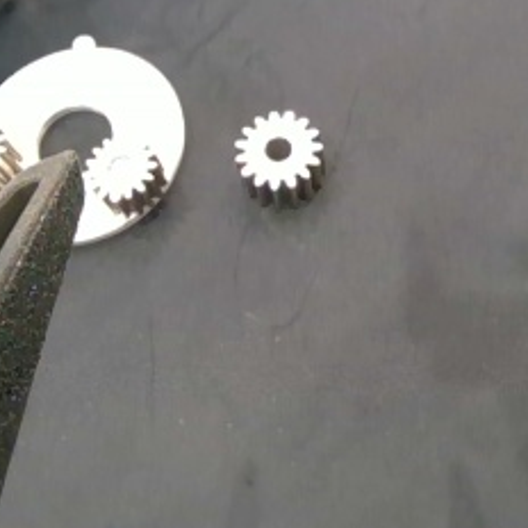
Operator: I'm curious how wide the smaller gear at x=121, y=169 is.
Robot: 49 millimeters.
